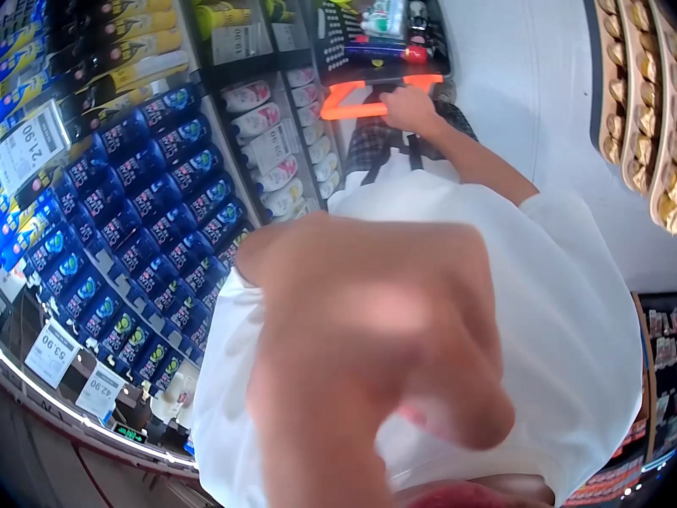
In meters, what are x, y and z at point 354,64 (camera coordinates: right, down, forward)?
(0.060, -0.657, 0.740)

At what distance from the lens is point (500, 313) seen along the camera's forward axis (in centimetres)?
16.3

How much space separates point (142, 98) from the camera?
1.467 ft

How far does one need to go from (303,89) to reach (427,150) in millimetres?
780

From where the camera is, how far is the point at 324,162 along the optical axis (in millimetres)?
1245

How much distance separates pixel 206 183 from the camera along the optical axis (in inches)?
24.09

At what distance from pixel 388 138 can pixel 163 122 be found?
1.934 feet

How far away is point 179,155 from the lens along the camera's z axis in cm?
53.6

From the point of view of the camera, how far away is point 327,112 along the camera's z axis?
515mm

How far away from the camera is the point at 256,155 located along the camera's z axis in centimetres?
82.0

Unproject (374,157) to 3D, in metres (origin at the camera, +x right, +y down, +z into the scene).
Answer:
(0.087, -0.227, 0.590)

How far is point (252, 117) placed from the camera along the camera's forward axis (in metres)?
0.767

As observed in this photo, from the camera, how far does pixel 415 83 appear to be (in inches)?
21.10

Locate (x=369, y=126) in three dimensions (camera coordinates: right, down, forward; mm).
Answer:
(87, -348, 657)
